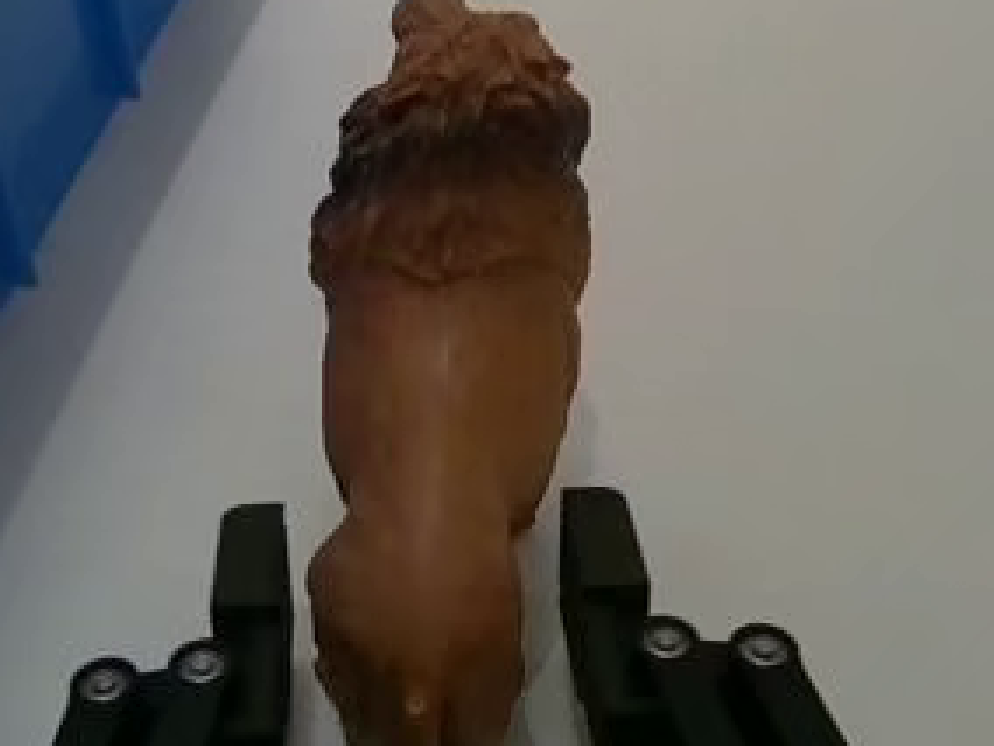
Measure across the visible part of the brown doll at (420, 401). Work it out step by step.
Real size ≈ 3.0 cm
Edge pixels: (323, 401), (572, 401)
Size in pixels = 572 - 323 = 249 px
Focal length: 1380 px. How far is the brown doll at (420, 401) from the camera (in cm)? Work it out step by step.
Depth = focal length × real size / size in pixels = 1380 × 3.0 / 249 = 16.6 cm
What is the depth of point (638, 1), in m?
0.28
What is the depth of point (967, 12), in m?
0.28
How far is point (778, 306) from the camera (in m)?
0.23
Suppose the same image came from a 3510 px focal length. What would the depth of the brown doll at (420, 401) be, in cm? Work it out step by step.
Depth = focal length × real size / size in pixels = 3510 × 3.0 / 249 = 42.3 cm
